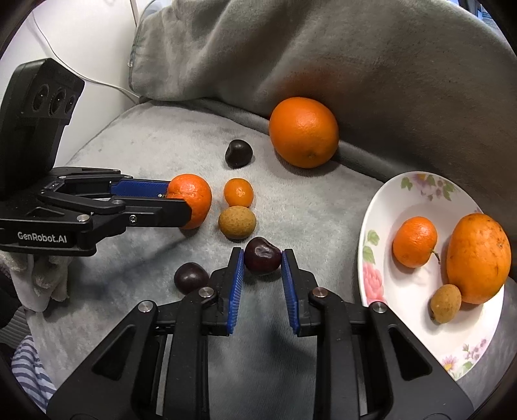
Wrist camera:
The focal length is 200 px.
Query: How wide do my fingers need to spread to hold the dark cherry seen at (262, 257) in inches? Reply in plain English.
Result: I'd say 1.0 inches.
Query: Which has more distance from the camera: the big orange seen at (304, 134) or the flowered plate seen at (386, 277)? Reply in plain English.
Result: That would be the big orange.
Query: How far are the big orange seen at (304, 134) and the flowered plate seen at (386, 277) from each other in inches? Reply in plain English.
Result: That's roughly 4.9 inches.
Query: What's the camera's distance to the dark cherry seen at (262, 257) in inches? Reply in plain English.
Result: It's about 4.8 inches away.
